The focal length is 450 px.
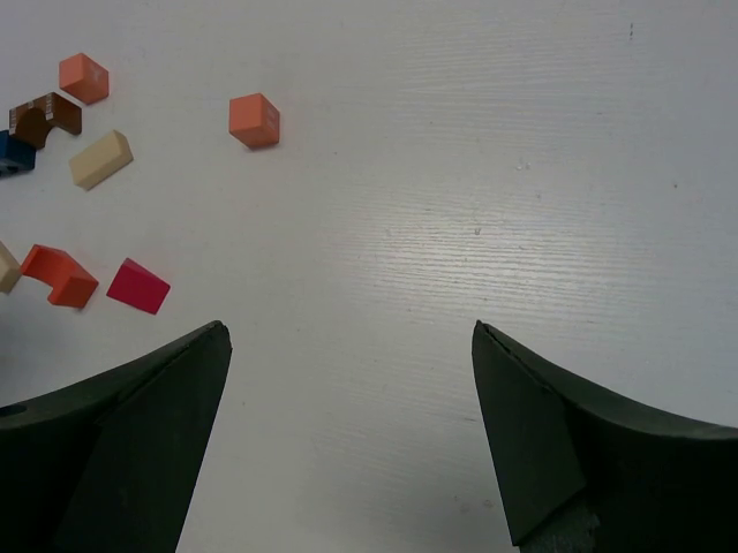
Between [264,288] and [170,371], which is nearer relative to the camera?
[170,371]

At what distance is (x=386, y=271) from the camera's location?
332mm

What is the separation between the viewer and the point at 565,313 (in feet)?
0.954

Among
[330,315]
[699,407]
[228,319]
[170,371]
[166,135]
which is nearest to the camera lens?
[170,371]

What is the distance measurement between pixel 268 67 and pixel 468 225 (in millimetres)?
230

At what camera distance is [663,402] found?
26.6cm

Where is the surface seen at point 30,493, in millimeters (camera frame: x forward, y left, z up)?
(63, 48, -30)

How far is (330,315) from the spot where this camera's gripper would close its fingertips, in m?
0.192

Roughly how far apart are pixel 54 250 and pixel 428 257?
1.138 ft

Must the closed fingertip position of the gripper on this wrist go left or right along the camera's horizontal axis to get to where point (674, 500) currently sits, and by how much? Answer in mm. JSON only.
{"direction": "right", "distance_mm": 45}

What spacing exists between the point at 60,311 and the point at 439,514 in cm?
38.3

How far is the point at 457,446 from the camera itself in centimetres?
29.8

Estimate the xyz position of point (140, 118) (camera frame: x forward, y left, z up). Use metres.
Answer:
(0.430, 0.220, 0.159)

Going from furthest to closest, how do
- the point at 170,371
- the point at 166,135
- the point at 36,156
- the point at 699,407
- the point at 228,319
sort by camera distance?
1. the point at 36,156
2. the point at 166,135
3. the point at 228,319
4. the point at 699,407
5. the point at 170,371

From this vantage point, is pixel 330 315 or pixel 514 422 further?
pixel 330 315

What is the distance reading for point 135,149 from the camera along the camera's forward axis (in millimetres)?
425

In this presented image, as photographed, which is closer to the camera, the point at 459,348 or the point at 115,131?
the point at 459,348

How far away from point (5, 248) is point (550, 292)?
1.699 ft

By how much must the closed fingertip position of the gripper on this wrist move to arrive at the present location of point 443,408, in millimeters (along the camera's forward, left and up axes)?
(155, -56, -68)

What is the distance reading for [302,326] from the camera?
34.5 cm

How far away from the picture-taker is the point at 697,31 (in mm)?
293

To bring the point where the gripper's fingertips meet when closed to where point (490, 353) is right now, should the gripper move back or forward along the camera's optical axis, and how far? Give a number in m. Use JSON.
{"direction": "back", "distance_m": 0.021}

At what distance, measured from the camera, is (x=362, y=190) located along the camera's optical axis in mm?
348

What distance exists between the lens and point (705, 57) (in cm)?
28.9

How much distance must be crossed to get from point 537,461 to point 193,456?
0.285ft

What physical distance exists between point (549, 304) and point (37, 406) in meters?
0.278

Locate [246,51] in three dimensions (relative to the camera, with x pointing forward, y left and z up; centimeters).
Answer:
(40.3, 11.1, 20.9)
